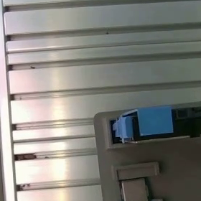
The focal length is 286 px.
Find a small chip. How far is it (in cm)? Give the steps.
Location: (135, 192)
Edge pixels: (121, 194), (148, 191)
Size in pixels = √((148 − 121)² + (194 − 191)²) = 27 px
Physical size ≈ 3.4 cm
Depth = focal length × physical size / size in pixels = 286 × 3.4 / 27 = 36.0 cm
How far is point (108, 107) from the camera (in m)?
0.38
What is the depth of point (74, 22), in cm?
38.3
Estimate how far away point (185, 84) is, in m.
0.39
